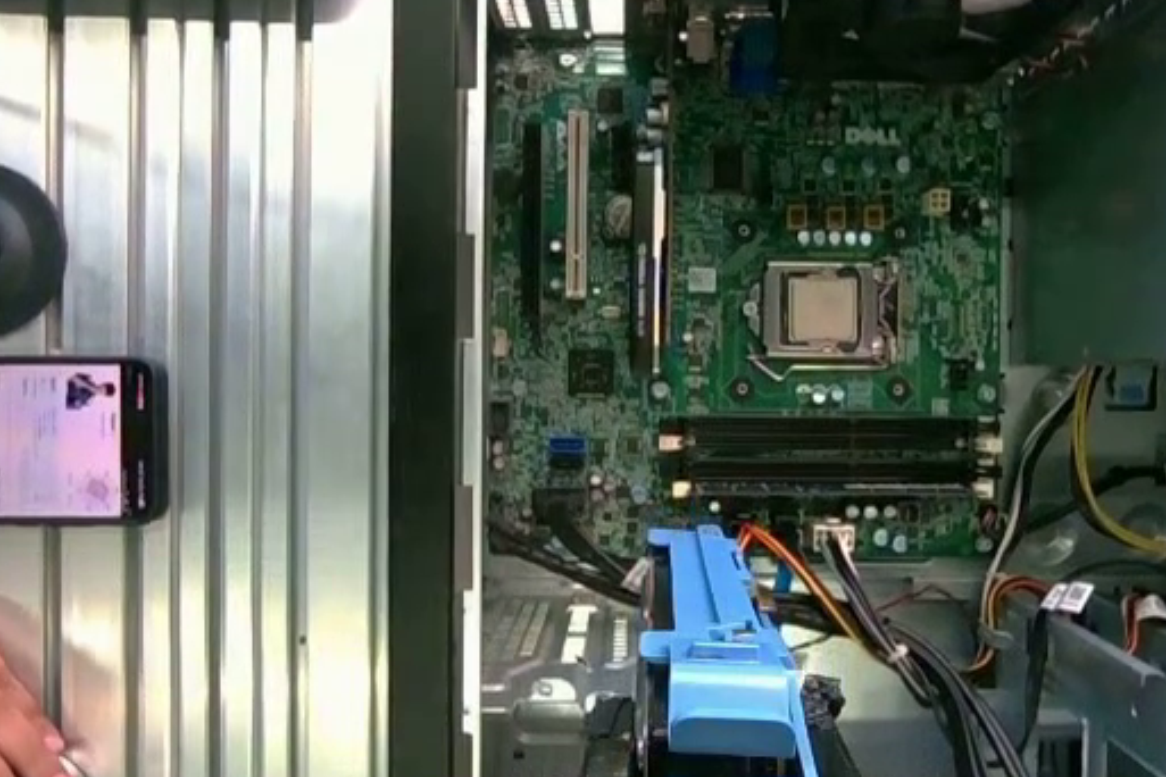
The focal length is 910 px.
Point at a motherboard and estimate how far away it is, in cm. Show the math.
Location: (746, 285)
Edge pixels: (738, 522), (749, 85)
Apparent size = √((749 - 738)² + (522 - 85)²) = 437 px
True size ≈ 20.4 cm
Distance from the camera = focal length × true size / apparent size = 910 × 20.4 / 437 = 42.5 cm
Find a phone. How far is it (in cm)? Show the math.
Location: (55, 441)
Edge pixels: (50, 357), (50, 523)
Apparent size = 523 - 357 = 166 px
True size ≈ 7.8 cm
Distance from the camera = focal length × true size / apparent size = 910 × 7.8 / 166 = 42.8 cm
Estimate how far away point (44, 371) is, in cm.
42.0
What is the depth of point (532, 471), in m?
0.421
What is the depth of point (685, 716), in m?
0.123
